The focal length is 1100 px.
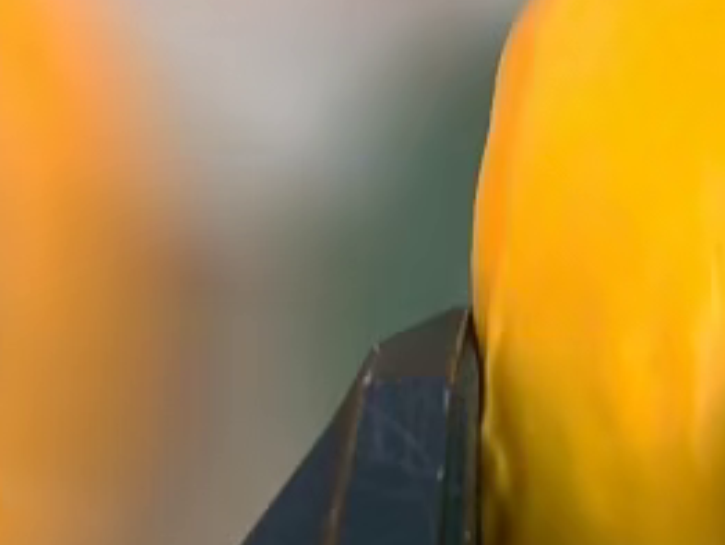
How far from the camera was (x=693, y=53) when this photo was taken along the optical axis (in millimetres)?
90

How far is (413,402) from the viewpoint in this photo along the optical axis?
2.91 inches

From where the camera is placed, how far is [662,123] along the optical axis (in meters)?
0.087

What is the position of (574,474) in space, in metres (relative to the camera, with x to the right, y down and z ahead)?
(0.015, 0.014, 0.077)

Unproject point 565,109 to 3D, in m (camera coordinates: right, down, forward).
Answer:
(0.017, -0.013, 0.088)

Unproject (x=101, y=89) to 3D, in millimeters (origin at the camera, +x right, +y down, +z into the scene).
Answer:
(-39, -28, 176)

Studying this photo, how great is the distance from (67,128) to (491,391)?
108 millimetres

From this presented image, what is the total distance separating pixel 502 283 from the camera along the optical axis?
0.276ft

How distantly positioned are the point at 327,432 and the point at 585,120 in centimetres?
3.4

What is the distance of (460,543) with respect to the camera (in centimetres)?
6.5

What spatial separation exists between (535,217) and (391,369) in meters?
0.017

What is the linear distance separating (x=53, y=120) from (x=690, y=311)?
0.385 ft

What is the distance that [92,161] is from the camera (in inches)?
6.67

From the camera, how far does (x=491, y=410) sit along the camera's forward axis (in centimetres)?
8.1

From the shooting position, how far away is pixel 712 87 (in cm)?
8.9

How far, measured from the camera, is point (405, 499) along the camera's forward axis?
66mm
